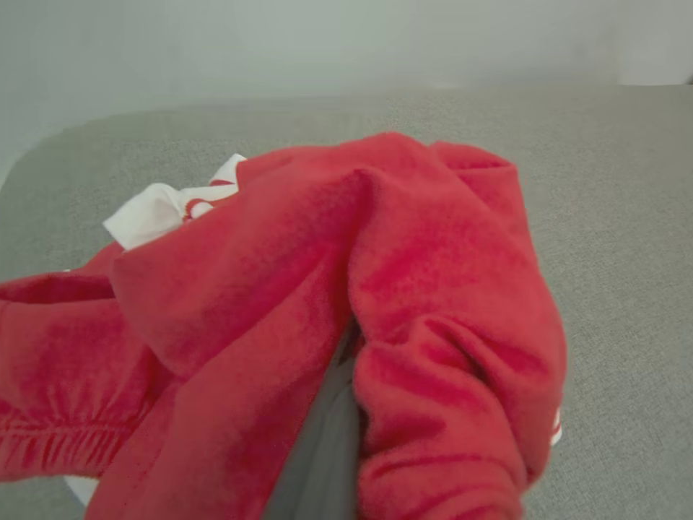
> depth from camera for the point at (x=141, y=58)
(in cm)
Around 45.8 centimetres
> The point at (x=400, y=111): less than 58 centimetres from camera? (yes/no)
Yes
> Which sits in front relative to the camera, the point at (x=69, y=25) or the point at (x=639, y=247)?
The point at (x=639, y=247)
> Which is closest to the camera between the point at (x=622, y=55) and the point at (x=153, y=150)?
The point at (x=153, y=150)
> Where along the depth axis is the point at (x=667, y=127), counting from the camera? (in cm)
Around 34.6 centimetres
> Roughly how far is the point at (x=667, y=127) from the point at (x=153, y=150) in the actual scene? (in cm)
Around 49.7 centimetres
